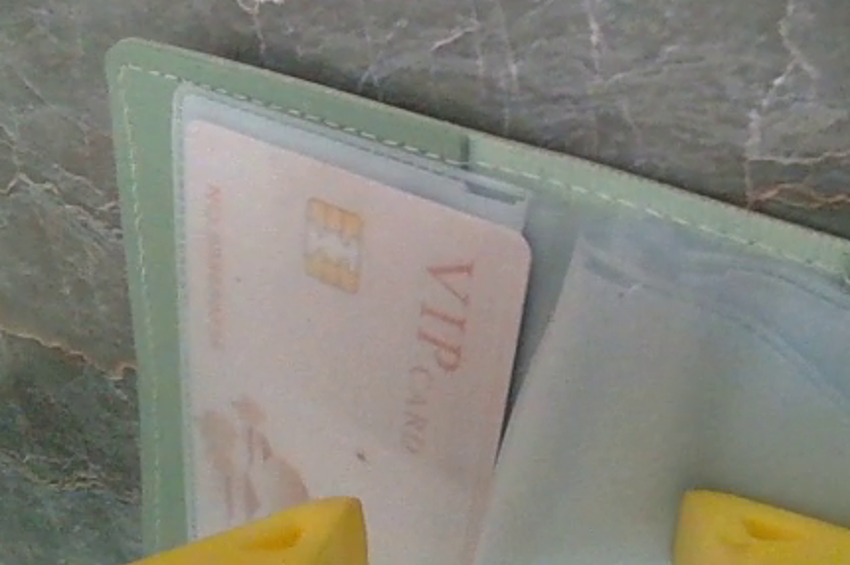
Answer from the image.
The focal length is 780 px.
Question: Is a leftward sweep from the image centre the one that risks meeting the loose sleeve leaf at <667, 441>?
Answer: no

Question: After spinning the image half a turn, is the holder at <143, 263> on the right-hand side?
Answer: yes

